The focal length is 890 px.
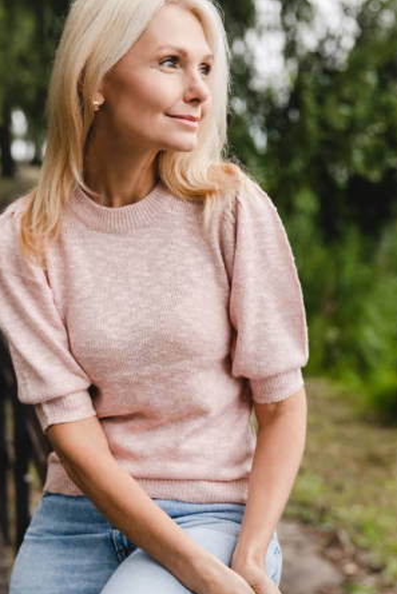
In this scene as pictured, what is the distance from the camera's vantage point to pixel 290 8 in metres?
6.30

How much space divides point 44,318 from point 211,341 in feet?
1.02

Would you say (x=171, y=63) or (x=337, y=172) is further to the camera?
(x=337, y=172)

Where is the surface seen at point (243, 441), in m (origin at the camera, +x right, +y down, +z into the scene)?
(0.08, 0.27, 1.63)

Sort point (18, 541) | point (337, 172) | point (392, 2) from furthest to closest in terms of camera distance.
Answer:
point (337, 172) > point (392, 2) > point (18, 541)

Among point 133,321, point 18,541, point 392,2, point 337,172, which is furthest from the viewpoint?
point 337,172

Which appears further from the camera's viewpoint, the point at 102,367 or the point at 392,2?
the point at 392,2

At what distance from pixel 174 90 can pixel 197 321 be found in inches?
16.6

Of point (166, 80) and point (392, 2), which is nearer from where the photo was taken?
point (166, 80)

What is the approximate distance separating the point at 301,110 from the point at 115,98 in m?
5.96

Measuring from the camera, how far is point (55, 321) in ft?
5.34

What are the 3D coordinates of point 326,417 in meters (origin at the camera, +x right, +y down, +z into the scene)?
(1.02, 0.96, 7.06)

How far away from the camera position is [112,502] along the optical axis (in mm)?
1531

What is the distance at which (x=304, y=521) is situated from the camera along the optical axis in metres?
5.13

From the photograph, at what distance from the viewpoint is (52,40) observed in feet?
15.1

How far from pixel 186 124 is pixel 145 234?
0.21 metres

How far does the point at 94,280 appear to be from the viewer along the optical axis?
1.62 m

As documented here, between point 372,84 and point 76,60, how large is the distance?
6.03 metres

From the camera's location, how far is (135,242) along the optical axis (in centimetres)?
164

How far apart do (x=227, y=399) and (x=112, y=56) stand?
0.65m

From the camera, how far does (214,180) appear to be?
1.66 m

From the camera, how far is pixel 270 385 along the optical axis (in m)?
1.60

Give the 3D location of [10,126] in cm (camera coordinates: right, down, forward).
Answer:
(-381, -346, 1804)
